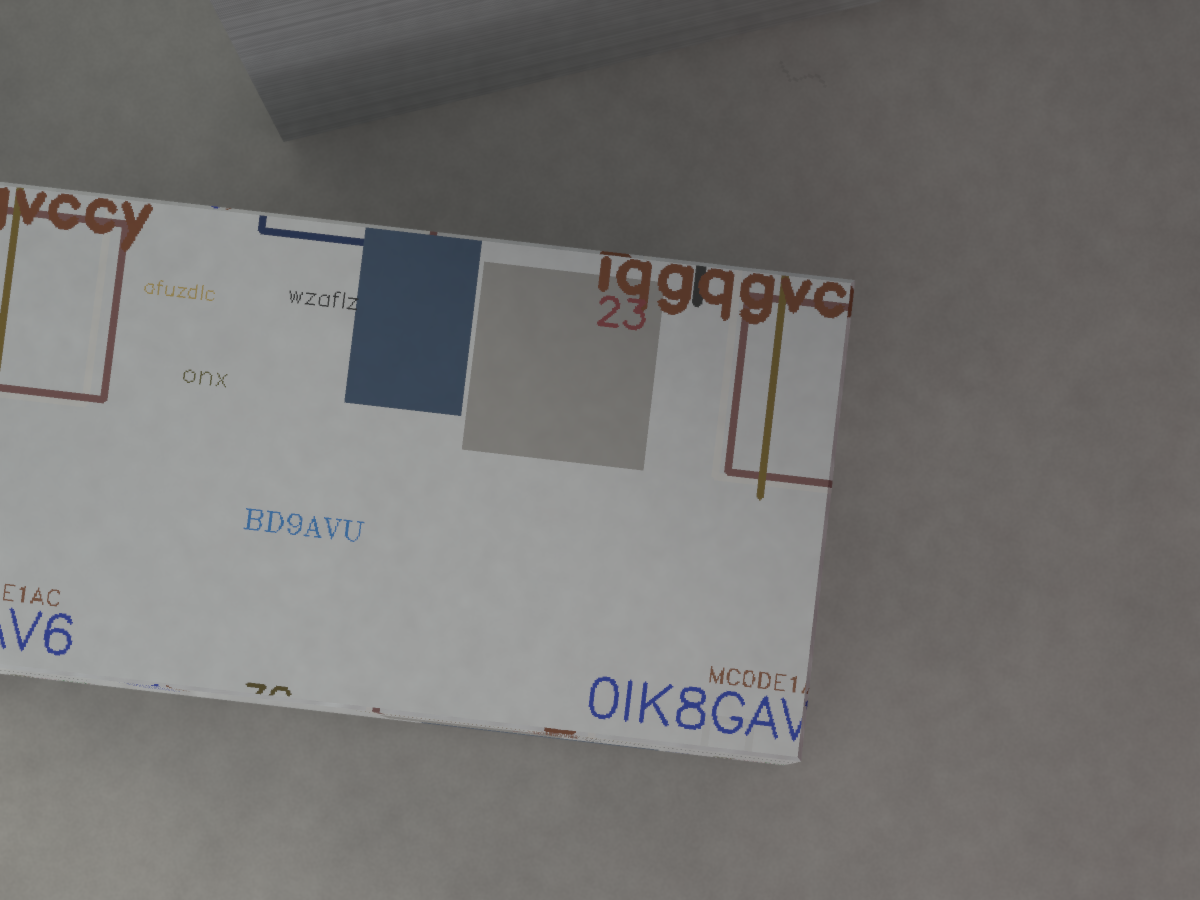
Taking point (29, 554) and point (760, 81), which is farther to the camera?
point (760, 81)

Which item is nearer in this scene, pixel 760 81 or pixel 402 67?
pixel 402 67

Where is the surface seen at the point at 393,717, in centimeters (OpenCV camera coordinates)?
(-4.3, 5.5, 87.0)

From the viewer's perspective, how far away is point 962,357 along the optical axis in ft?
3.00

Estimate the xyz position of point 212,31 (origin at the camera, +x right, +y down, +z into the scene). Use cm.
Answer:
(-8.5, -9.1, 92.1)

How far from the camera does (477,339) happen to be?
2.700ft

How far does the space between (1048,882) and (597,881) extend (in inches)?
3.81

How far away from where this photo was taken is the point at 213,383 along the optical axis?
82.3 cm

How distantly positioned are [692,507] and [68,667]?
12.5cm

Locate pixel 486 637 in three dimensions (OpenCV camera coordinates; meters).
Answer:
(-0.022, 0.036, 0.818)

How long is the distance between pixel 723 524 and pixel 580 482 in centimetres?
2.9

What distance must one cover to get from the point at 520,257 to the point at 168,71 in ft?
0.43

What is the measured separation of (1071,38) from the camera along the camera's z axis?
36.21 inches

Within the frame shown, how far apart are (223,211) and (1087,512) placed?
20.7 centimetres

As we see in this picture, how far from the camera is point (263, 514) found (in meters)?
0.82

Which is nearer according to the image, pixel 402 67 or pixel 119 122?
pixel 402 67

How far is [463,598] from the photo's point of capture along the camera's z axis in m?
0.82

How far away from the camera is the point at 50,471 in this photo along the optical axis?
821 mm

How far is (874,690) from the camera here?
0.91 metres

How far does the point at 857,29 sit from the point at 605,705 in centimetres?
18.3

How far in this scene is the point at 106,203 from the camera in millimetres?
826
